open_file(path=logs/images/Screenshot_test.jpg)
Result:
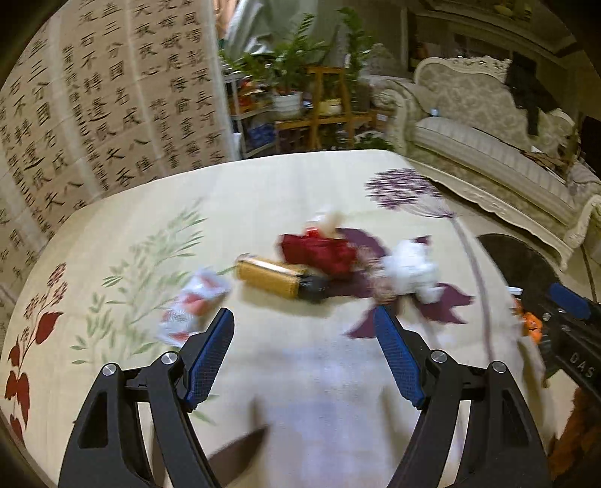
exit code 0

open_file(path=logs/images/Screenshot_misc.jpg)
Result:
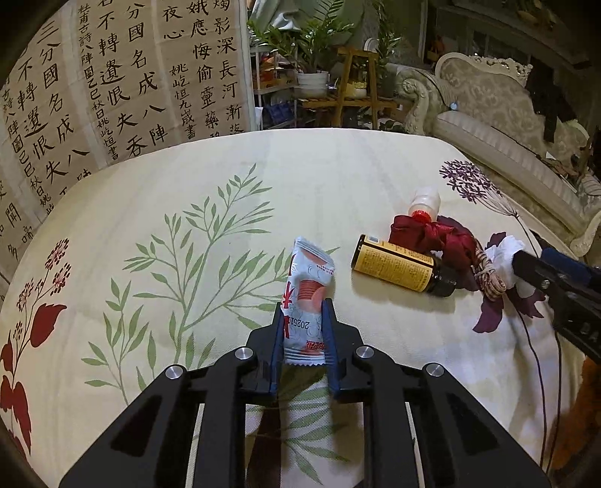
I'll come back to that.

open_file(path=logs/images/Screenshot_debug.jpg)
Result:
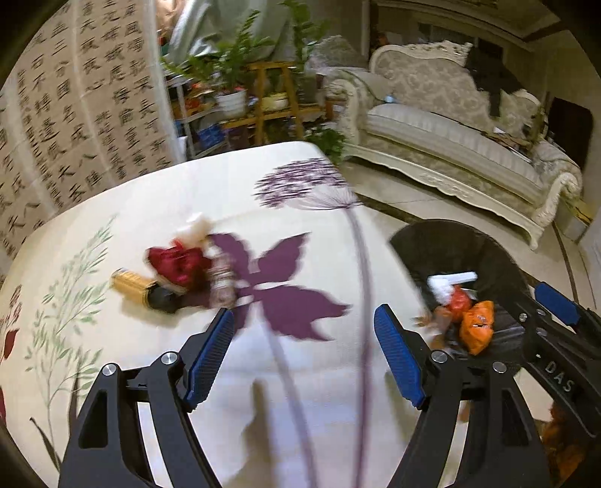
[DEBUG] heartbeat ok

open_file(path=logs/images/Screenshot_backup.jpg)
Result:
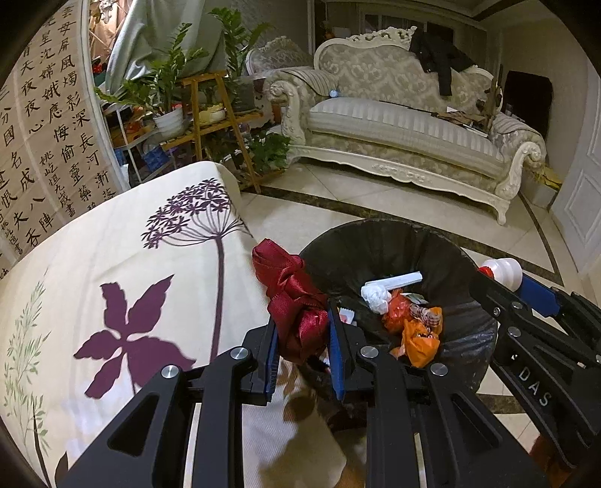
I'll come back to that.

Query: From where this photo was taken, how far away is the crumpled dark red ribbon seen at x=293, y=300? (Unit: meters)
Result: 0.101 metres
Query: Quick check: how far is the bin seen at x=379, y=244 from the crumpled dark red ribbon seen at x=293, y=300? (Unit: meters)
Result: 0.271 metres
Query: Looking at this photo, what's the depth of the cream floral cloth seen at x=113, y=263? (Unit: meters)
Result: 0.184 metres
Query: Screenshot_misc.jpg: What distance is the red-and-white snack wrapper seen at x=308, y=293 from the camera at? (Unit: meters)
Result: 0.118 metres
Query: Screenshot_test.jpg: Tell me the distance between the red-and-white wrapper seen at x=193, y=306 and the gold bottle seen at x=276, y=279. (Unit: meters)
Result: 0.066 metres
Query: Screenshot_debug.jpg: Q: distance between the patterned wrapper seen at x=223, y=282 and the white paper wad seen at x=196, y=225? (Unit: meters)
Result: 0.072 metres
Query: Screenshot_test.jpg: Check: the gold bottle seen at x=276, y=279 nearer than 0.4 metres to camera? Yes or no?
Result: yes
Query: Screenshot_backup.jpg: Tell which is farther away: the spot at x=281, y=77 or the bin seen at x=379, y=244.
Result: the spot at x=281, y=77
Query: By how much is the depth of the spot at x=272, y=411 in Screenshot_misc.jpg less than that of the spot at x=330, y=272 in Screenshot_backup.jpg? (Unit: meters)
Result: 0.206 metres
